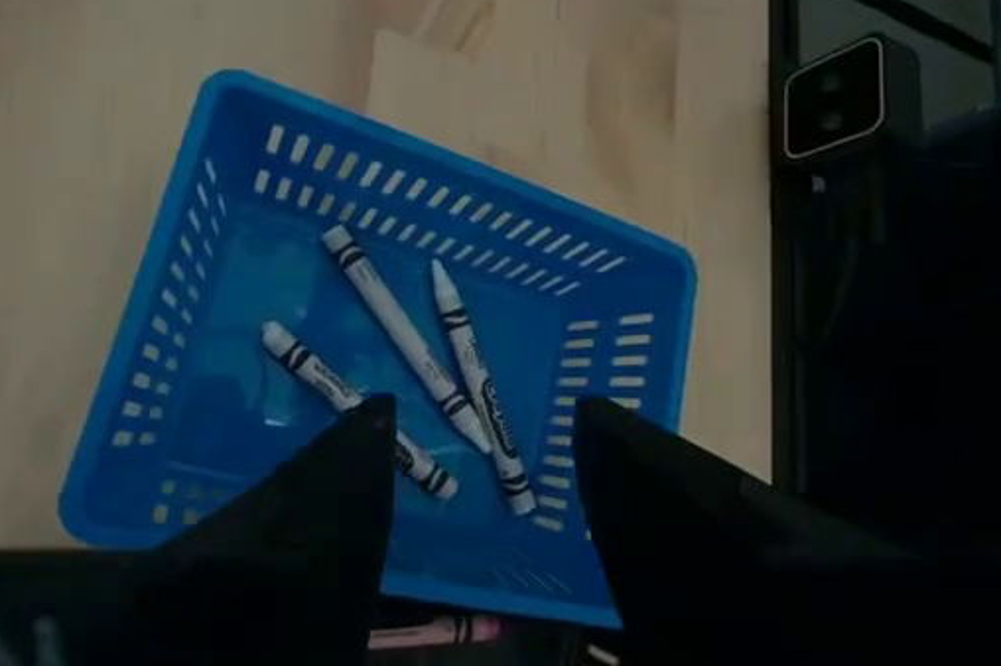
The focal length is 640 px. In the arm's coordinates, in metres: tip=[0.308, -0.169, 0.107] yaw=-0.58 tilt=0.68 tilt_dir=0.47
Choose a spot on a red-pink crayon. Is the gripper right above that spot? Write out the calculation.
Red-pink crayon: pixel (454, 629)
Spot straight below the gripper: (344, 447)
Offset right in the image ≈ 0.037 m
Offset up in the image ≈ -0.058 m
Image right, in the arm's axes = (cos(yaw), sin(yaw)) = (cos(-0.58), sin(-0.58)) = (0.836, -0.548)
Image up, in the arm's axes = (-sin(yaw), cos(yaw)) = (0.548, 0.836)
Move = offset right × image right + offset up × image up = 0.037 × (0.836, -0.548) + (-0.058) × (0.548, 0.836) = (-0.001, -0.069) m
Target = tip + move = (0.308, -0.169) + (-0.001, -0.069) = (0.307, -0.238) m
Length of the move = √((-0.001)² + (-0.069)²) = 0.069 m
Lined up (within 0.02 m)? 0.069 ≥ 0.02, so no
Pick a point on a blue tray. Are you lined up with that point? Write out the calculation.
Blue tray: pixel (576, 282)
Spot straight below the gripper: (344, 447)
Offset right in the image ≈ 0.075 m
Offset up in the image ≈ 0.056 m
Image right, in the arm's axes = (cos(yaw), sin(yaw)) = (cos(-0.58), sin(-0.58)) = (0.836, -0.548)
Image up, in the arm's axes = (-sin(yaw), cos(yaw)) = (0.548, 0.836)
Move = offset right × image right + offset up × image up = 0.075 × (0.836, -0.548) + 0.056 × (0.548, 0.836) = (0.093, 0.006) m
Target = tip + move = (0.308, -0.169) + (0.093, 0.006) = (0.401, -0.163) m
Length of the move = √(0.093² + 0.006²) = 0.093 m
Lined up (within 0.02 m)? 0.093 ≥ 0.02, so no
